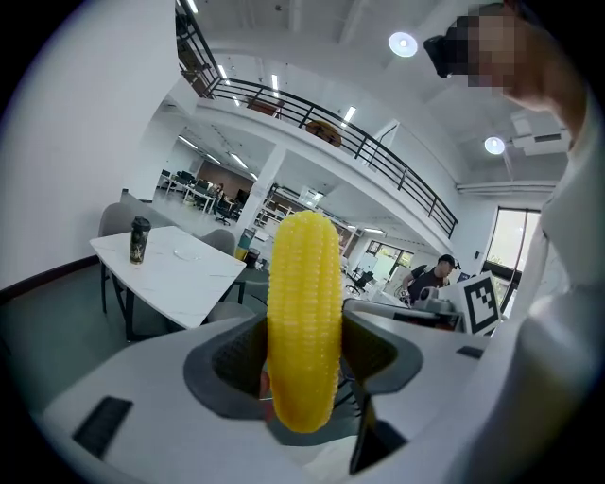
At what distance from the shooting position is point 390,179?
2850 millimetres

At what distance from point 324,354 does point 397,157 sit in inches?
157.40

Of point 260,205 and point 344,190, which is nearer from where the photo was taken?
point 260,205

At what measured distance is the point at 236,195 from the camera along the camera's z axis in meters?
6.16

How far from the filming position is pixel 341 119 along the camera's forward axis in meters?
2.48

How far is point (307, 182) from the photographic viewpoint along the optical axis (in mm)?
4547

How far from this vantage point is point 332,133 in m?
2.68

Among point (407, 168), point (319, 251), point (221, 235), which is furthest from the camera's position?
point (407, 168)

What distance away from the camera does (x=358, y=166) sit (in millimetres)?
2451

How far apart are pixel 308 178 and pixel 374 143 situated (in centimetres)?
206.1

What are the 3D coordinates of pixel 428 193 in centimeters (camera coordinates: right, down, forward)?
(338.2, -136.0, 302.2)

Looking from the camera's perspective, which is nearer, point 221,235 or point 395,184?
point 221,235

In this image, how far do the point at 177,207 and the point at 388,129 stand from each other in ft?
23.94

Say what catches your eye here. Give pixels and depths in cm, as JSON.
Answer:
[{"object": "corn cob", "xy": [302, 311], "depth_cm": 9.2}, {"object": "plate", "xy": [182, 253], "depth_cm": 69.2}]

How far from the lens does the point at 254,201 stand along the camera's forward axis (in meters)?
2.53

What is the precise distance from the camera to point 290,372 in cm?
8.7

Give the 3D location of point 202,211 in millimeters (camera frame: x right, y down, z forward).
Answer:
(-4207, -1351, 5198)

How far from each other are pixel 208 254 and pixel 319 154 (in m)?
2.54
